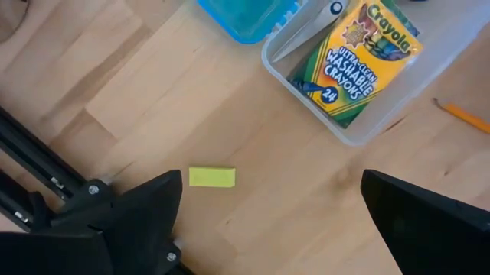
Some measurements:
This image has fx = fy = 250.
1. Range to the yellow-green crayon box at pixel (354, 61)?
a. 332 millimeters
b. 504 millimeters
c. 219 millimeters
c.
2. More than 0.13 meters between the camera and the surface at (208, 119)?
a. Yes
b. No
a.
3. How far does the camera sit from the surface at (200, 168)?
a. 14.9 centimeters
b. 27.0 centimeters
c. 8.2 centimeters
b.
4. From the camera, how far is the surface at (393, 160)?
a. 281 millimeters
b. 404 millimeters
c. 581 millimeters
a.
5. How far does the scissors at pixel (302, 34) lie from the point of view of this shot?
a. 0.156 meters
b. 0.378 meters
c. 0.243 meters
c.
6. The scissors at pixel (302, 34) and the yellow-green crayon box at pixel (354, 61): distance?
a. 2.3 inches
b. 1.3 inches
a.
